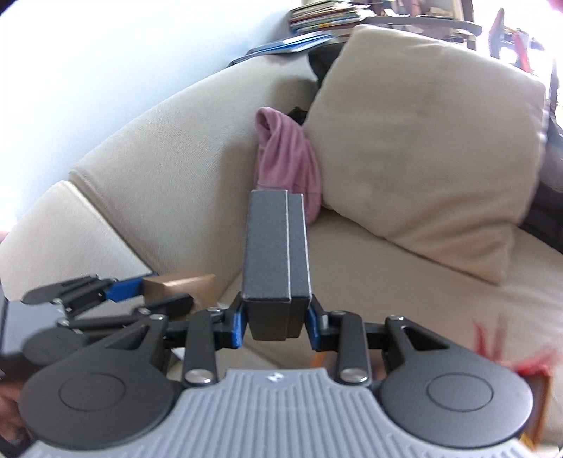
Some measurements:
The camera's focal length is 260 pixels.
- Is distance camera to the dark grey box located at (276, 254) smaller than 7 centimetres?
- No.
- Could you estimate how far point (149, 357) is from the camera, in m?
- 0.062 metres.
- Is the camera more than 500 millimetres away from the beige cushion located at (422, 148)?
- No.
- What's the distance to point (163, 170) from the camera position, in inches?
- 14.2 inches.
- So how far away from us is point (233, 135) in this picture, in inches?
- 17.0 inches.
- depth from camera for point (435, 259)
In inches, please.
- 12.3 inches.
